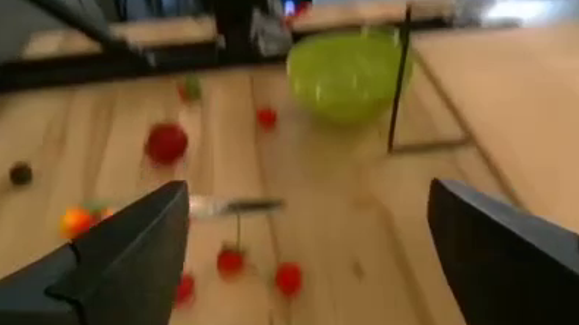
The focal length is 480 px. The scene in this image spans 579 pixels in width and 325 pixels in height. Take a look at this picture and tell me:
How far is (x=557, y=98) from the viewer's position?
37.3cm

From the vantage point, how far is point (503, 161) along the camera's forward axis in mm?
322

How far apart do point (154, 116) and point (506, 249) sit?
582mm

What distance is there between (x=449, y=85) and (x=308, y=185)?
0.189 m

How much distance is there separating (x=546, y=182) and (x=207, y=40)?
1.815ft

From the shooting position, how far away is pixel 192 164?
546 millimetres

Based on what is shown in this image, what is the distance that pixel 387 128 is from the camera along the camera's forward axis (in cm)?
58.2

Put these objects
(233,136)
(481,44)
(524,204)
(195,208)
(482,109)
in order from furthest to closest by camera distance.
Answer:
(233,136), (195,208), (481,44), (482,109), (524,204)

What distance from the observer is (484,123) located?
0.353 meters

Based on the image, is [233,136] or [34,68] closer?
[233,136]

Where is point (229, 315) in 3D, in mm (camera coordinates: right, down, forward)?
(-50, 127, 406)

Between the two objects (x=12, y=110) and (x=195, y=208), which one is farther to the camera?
(x=12, y=110)

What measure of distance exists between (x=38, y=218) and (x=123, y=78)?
0.273m

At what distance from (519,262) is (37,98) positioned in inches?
28.04

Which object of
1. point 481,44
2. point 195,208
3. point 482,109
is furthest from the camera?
point 195,208

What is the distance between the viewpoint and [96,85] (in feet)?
2.237

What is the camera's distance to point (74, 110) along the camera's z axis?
2.096 ft

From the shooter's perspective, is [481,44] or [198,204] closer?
[481,44]

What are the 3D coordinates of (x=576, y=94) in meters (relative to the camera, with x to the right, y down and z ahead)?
(0.225, -0.054, 0.375)

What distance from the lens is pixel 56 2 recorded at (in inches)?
25.01

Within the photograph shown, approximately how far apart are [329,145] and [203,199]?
0.160 m

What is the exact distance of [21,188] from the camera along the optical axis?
1.731 ft

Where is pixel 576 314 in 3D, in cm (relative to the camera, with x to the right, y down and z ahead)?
(3.9, 2.1, 6.8)
